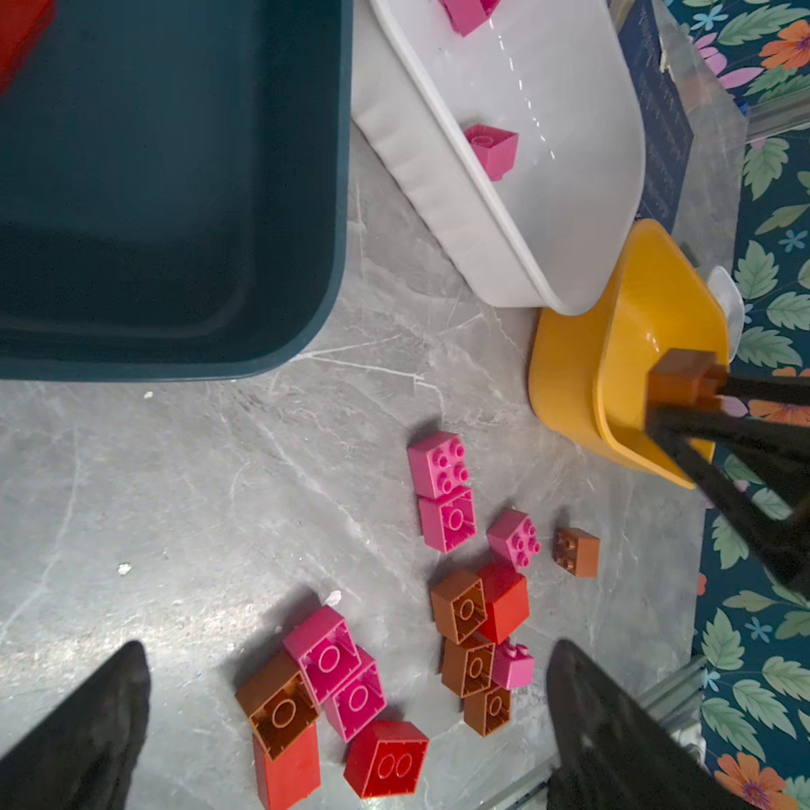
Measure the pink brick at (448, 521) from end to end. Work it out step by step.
Real size ≈ 3.6 cm
Edges: (445, 496), (452, 550)
Size in pixels = √((452 − 445)² + (550 − 496)²) = 54 px
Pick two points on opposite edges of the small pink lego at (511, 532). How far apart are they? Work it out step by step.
Real size ≈ 3.9 cm
Edges: (496, 519), (535, 555)
Size in pixels = √((535 − 496)² + (555 − 519)²) = 53 px
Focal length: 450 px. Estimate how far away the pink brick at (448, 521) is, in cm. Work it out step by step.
Distance = focal length × real size ÷ size in pixels = 450 × 3.6 ÷ 54 = 30.0 cm
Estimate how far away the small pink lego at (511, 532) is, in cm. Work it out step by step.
Distance = focal length × real size ÷ size in pixels = 450 × 3.9 ÷ 53 = 33.1 cm
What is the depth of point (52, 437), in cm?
18.3
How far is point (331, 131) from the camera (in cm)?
17.5
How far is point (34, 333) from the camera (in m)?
0.172
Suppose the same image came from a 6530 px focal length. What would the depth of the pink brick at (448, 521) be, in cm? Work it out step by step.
Distance = focal length × real size ÷ size in pixels = 6530 × 3.6 ÷ 54 = 435.3 cm
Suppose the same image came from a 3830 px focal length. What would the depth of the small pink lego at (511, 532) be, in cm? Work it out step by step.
Distance = focal length × real size ÷ size in pixels = 3830 × 3.9 ÷ 53 = 281.8 cm
